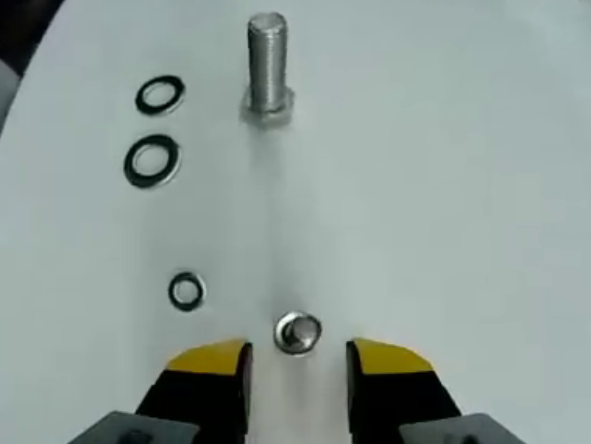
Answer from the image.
Prompt: Determine whether pixel (337, 42) is located at a distance greater than 9 cm from the camera. (Y/N)
Response: Y.

Prompt: depth of pixel (119, 324)
Reply in plain English.
Response: The image puts pixel (119, 324) at a depth of 14.4 cm.

Prompt: Where along the depth axis is pixel (423, 352), counting from the camera? Reply in plain English.
Response: The camera is separated from pixel (423, 352) by 14.8 cm.

Prompt: What's the depth of pixel (138, 14) in this frame? Reply in plain English.
Response: Relative to the camera, pixel (138, 14) sits at a depth of 23.3 cm.

Prompt: Pixel (406, 136) closer than 40 cm to the lens? (Y/N)
Response: Y.

Prompt: Need depth of pixel (407, 150) from the camera. Reply in plain English.
Response: Pixel (407, 150) has a depth from the camera of 19.1 cm.

Prompt: distance camera pixel (276, 145)
Reply in plain English.
Response: The z-distance from the camera to pixel (276, 145) is 18.6 cm.

Prompt: Quick check: how far is pixel (406, 136) from pixel (407, 150)? Reply in plain English.
Response: Going straight from pixel (406, 136) to pixel (407, 150) covers 1.1 cm.

